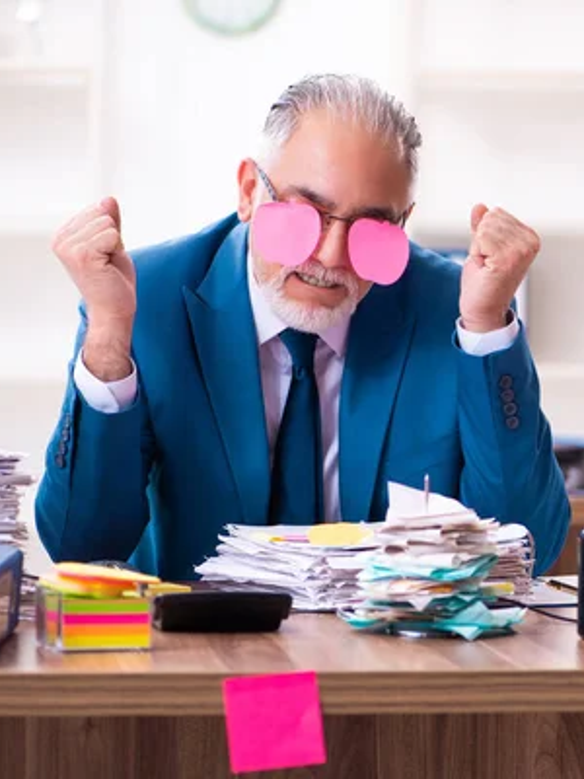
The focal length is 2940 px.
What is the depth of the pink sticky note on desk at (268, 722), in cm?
248.5
